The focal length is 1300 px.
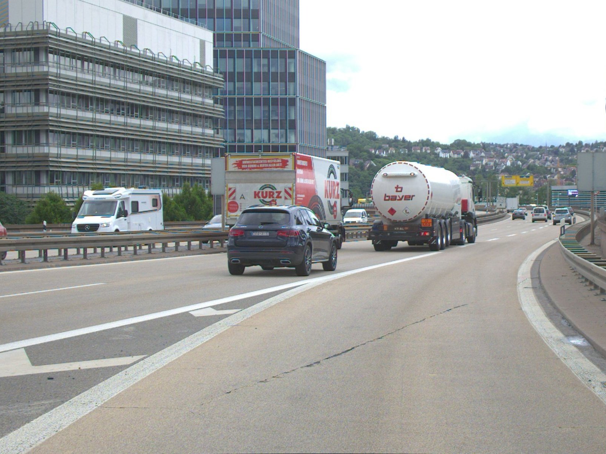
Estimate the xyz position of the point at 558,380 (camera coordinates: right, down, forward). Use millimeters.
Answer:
(2430, 1449, 12344)

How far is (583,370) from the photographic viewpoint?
42.8 ft

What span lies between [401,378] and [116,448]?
430 cm

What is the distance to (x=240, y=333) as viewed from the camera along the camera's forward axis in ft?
53.4

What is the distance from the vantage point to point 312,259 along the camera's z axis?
29510mm

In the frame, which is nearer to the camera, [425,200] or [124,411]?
[124,411]

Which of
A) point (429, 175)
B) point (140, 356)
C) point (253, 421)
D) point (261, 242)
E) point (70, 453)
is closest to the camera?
point (70, 453)

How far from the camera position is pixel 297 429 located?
9304 millimetres

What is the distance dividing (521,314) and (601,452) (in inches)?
444

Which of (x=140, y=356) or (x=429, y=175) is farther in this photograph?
(x=429, y=175)

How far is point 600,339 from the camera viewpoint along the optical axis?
15.4 m

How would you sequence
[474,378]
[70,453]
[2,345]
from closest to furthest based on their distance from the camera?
[70,453], [474,378], [2,345]

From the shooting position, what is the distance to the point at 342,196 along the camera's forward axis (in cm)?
5021

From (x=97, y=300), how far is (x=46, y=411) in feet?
36.6

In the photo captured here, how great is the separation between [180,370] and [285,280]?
48.7ft

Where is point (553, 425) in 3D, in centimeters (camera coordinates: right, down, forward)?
(187, 148, 968)

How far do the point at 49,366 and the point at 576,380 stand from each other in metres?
5.07

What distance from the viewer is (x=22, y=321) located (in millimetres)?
17413

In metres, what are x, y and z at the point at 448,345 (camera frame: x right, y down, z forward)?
(1.71, 1.39, 15.27)

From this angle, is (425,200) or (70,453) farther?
(425,200)

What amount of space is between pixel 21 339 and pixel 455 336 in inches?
210

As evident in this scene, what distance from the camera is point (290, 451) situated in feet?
27.7

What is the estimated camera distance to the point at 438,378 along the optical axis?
12.3 m
